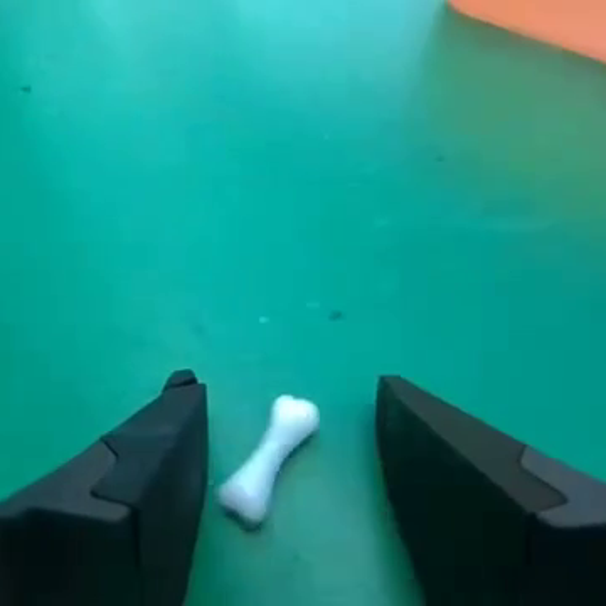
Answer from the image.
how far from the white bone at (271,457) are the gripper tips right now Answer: About 1.5cm from the white bone at (271,457).
